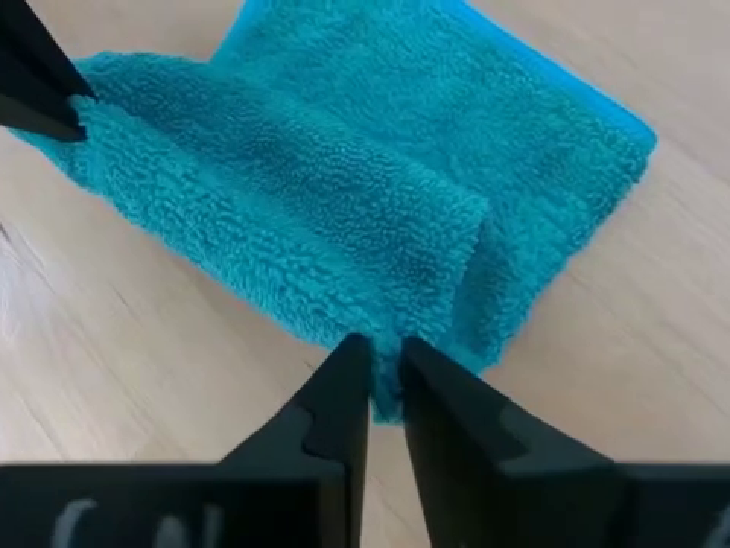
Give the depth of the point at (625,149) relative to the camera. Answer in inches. 5.6 inches
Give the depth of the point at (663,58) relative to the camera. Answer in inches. 5.7 inches
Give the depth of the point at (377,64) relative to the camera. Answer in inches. 6.4 inches
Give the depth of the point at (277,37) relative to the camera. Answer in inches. 6.8 inches
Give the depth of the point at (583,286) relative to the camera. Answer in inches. 5.9 inches
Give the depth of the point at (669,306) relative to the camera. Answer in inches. 5.7 inches
